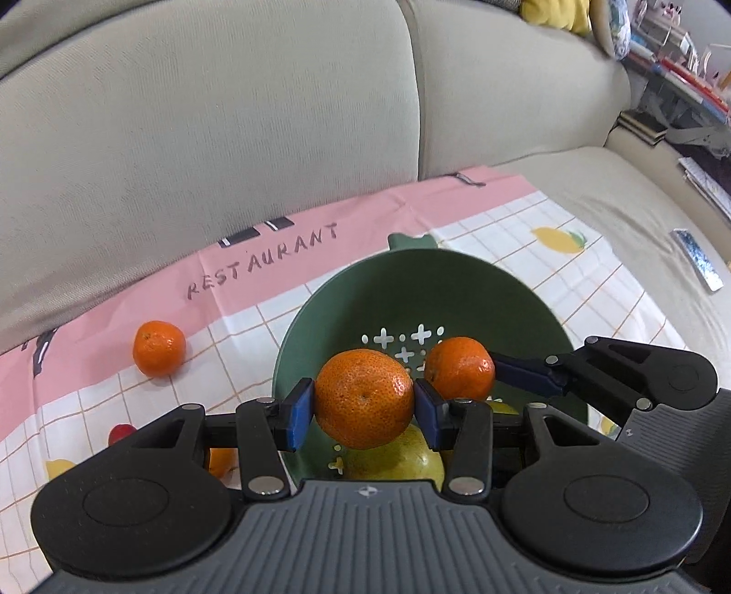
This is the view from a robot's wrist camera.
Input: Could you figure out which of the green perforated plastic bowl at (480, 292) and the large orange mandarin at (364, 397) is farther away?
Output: green perforated plastic bowl
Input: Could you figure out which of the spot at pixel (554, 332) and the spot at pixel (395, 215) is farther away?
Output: spot at pixel (395, 215)
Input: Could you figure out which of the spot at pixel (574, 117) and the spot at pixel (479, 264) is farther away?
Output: spot at pixel (574, 117)
